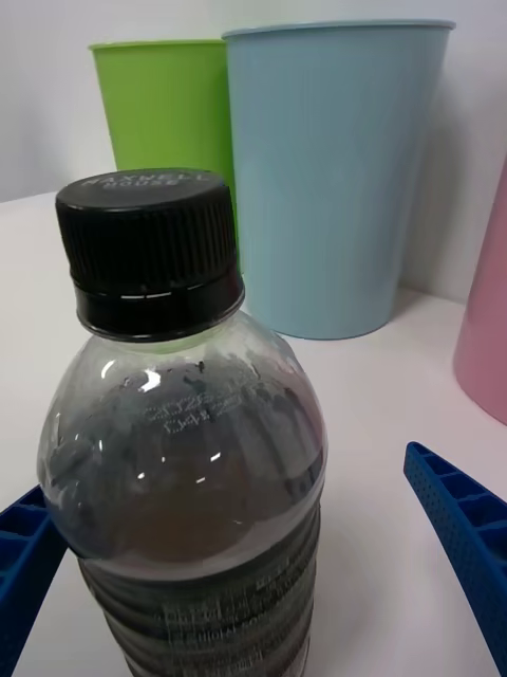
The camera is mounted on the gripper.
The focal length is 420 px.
Query: Can you tell how much farther the camera is from pixel (343, 423) than from pixel (198, 658)?
Result: The gap is 17.9cm.
Query: Is pixel (418, 240) more remote from the camera than pixel (342, 404)? Answer yes or no.
Result: yes
Query: Pixel (245, 617): less than 19cm from camera? Answer yes or no.
Result: yes
